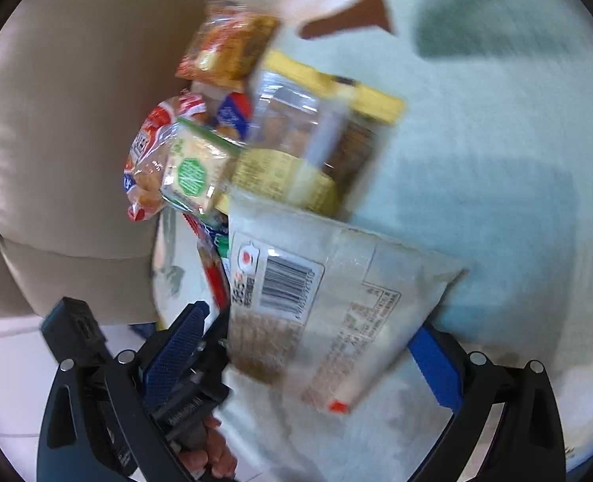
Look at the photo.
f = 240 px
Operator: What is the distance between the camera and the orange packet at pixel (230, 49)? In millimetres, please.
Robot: About 132 mm.
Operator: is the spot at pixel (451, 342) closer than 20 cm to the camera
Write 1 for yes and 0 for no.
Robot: 1
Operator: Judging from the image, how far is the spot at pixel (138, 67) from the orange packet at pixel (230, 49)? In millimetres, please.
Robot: About 110 mm.
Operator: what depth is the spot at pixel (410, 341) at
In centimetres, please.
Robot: About 9.4 cm.
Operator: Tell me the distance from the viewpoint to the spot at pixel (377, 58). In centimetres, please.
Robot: About 9.1 cm.
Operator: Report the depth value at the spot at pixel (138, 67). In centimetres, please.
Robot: About 15.1 cm.
